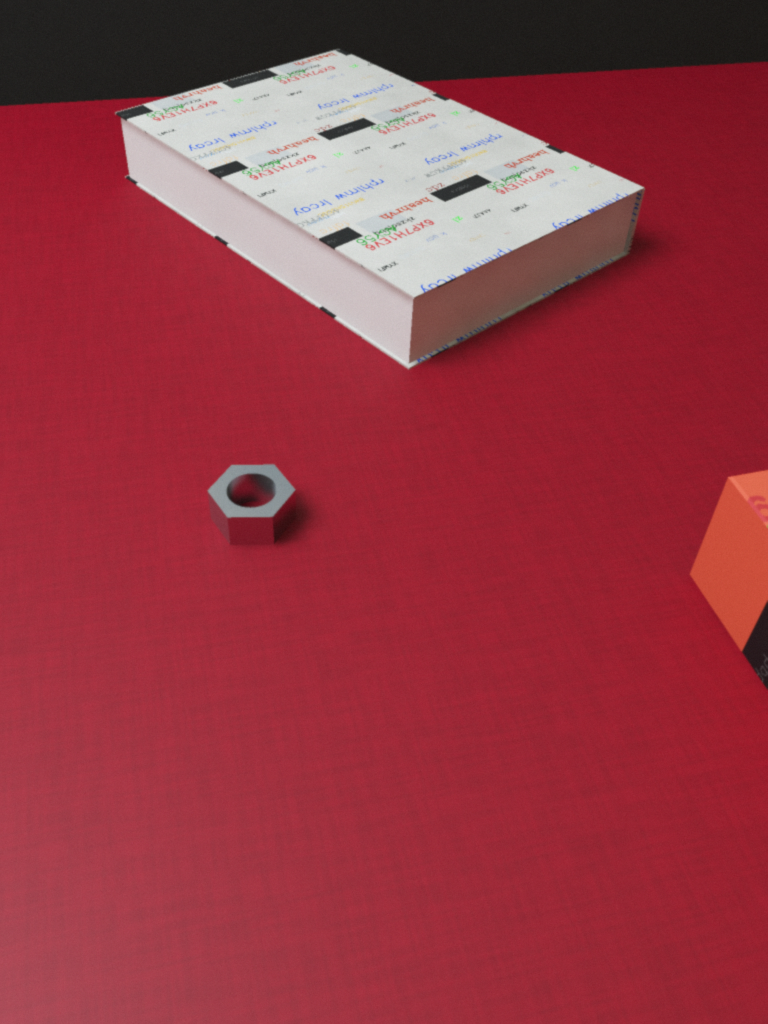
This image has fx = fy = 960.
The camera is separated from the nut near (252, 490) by 338 mm.
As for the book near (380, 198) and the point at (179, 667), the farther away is the book near (380, 198).
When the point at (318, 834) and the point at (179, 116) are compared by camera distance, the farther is the point at (179, 116).
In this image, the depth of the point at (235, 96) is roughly 507 mm.
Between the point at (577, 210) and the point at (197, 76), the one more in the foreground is the point at (577, 210).
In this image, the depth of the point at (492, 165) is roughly 461 mm.
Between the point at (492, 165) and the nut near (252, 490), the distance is 223 mm.
